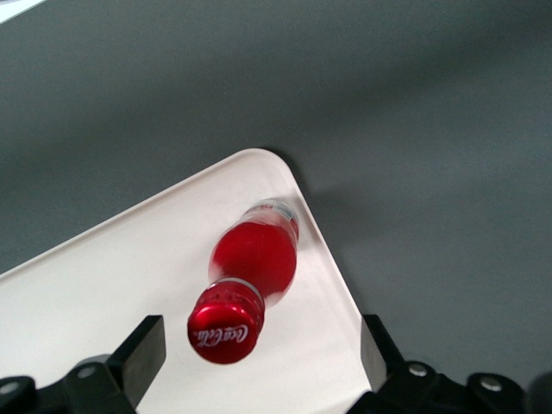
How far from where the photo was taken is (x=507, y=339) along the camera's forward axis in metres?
0.313

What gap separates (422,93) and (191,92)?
0.198m

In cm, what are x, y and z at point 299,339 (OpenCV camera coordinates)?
(1.9, 12.6, 31.6)

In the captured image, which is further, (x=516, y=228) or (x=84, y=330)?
(x=84, y=330)

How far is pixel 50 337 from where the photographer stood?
1.058 ft

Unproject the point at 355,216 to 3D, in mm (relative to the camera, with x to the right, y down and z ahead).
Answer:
(68, 9, 300)

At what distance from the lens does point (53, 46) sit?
0.930ft

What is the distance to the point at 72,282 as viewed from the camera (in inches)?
12.36

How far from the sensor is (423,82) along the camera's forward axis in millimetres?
281

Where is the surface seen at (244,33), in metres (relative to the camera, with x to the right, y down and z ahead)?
(-0.030, -0.147, 0.278)

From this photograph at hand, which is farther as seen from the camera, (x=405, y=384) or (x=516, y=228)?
(x=516, y=228)

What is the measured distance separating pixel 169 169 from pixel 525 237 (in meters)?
0.327

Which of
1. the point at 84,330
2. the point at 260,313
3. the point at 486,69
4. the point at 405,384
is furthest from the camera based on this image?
the point at 84,330

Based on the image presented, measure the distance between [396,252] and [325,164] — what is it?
104 millimetres

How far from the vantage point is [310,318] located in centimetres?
31.3

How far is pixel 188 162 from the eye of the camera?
0.296 m

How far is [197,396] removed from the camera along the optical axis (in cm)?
32.8

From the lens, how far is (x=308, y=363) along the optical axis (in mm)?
319

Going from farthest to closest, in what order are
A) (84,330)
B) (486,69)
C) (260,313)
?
(84,330), (486,69), (260,313)

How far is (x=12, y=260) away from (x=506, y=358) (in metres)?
0.481

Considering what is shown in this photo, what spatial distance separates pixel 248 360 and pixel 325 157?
0.677 feet

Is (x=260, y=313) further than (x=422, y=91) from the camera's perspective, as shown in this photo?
No

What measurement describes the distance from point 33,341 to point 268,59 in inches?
13.76
